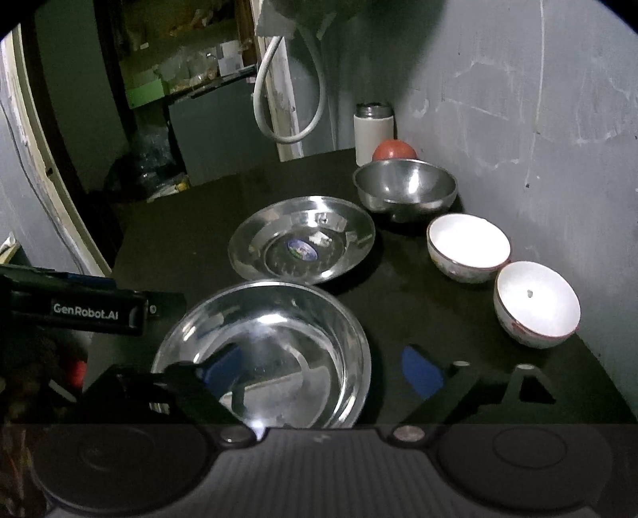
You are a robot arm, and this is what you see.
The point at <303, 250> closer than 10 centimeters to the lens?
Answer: No.
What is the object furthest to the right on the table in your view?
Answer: It is a small round bowl with a white inside and a patterned outside.
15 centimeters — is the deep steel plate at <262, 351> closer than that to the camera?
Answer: No.
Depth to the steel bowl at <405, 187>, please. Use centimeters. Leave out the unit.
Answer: 36.3
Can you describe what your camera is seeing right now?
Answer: I see a dark table by a scuffed grey wall, holding shiny metal dishes, two white bowls, a round reddish object and a white container with a dark lid, with my gripper at the bottom edge.
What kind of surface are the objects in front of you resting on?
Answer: They are resting on a dark tabletop set against a grey wall.
